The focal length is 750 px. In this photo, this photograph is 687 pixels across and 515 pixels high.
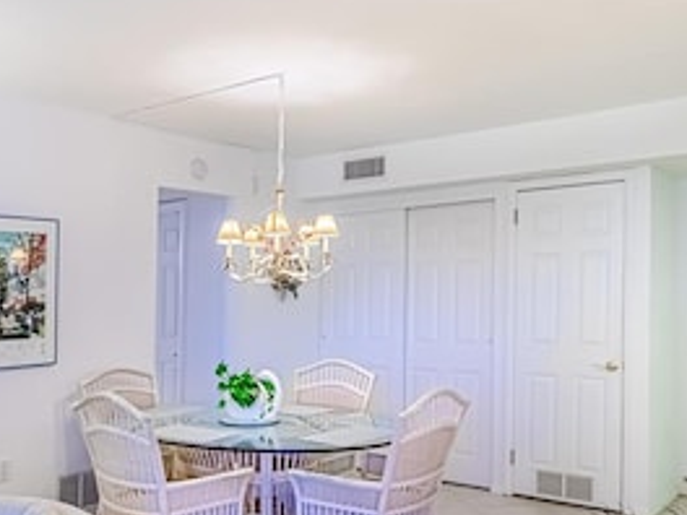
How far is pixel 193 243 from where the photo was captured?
19.6ft

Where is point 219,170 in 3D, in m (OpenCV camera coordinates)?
(-0.93, -0.63, 5.49)

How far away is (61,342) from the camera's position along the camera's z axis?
4.31 meters

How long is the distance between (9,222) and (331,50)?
205 centimetres

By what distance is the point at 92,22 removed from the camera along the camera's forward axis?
9.90ft

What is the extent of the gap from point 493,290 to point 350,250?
4.10 feet

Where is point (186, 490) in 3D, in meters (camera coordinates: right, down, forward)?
(-0.66, 0.97, 2.99)

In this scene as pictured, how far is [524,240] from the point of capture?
534cm

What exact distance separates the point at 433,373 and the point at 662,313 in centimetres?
157

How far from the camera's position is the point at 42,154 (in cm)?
428

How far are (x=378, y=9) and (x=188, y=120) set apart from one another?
208cm

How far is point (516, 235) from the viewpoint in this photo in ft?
17.6

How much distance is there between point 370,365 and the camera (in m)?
5.98

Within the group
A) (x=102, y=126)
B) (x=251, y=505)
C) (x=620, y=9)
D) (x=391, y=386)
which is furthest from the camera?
(x=391, y=386)

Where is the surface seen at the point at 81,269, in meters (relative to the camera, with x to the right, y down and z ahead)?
(-1.63, 0.08, 4.47)

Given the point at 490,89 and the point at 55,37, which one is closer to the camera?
the point at 55,37

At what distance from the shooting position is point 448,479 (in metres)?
5.66

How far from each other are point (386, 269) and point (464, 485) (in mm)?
1728

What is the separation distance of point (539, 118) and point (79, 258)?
2979 millimetres

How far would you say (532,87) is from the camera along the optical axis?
13.7 feet

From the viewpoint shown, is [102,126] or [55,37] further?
[102,126]

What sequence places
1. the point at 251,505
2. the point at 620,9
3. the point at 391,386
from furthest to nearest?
the point at 391,386 > the point at 251,505 > the point at 620,9

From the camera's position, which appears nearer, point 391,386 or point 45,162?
point 45,162
